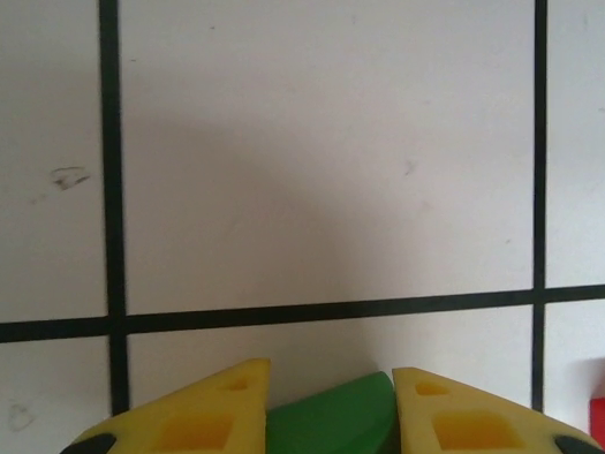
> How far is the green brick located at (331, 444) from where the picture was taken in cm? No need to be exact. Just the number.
8
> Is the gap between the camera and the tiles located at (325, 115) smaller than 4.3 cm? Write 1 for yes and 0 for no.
0
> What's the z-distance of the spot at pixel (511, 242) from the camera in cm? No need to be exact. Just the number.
11
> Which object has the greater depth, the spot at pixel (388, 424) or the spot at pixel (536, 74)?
spot at pixel (536, 74)
